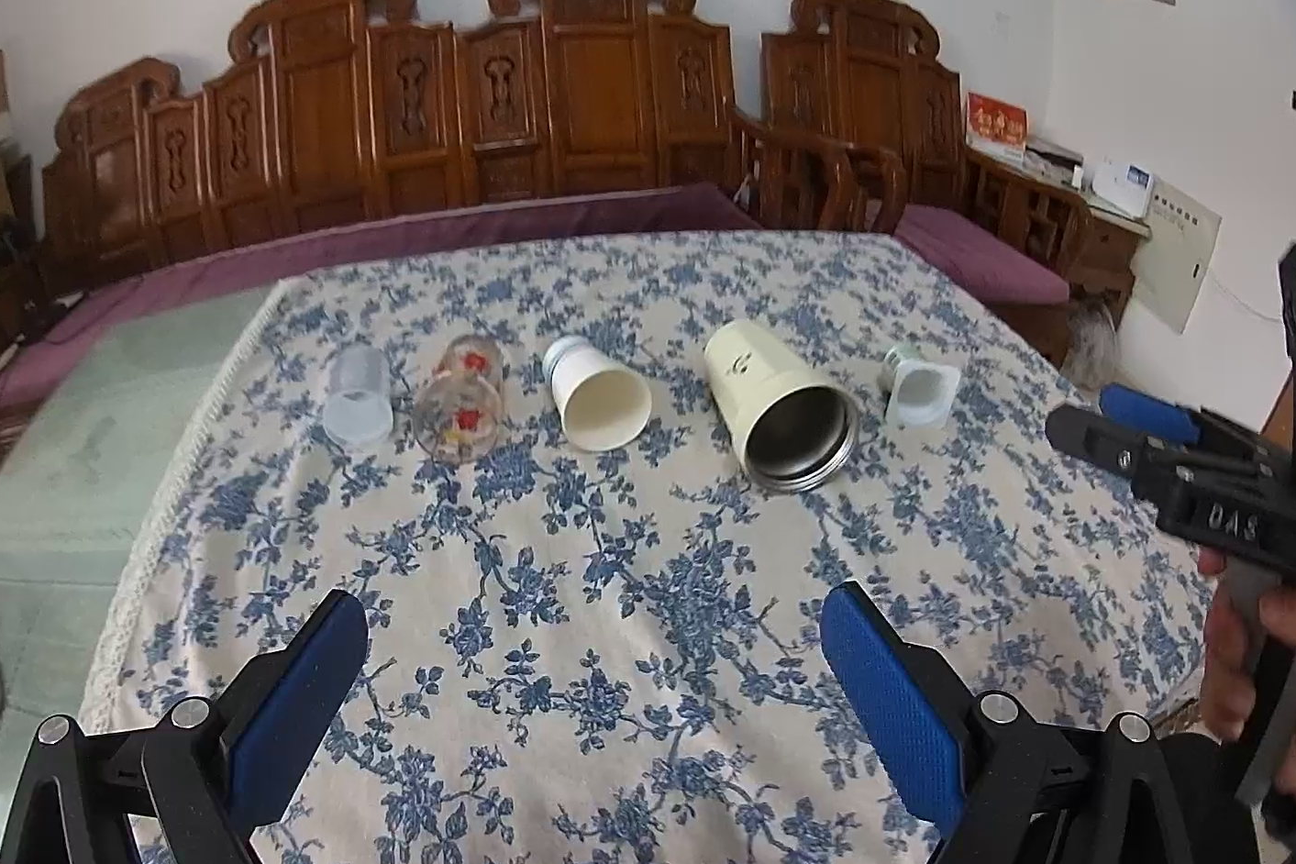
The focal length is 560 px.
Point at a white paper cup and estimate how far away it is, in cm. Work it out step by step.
Location: (596, 396)
Endpoints: (555, 404), (640, 376)
Span in the image = sqrt((640 - 555)^2 + (404 - 376)^2) = 89 px
Physical span: about 6.7 cm
Depth = focal length * physical span / span in the image = 560 * 6.7 / 89 = 42.2 cm
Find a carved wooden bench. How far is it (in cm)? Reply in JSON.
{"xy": [504, 113], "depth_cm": 123.2}
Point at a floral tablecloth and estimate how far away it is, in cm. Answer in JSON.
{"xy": [596, 635], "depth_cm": 31.5}
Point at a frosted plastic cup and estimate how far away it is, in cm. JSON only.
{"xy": [360, 396], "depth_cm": 42.3}
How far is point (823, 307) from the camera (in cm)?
62.9
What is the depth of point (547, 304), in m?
0.630
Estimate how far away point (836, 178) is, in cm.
85.8
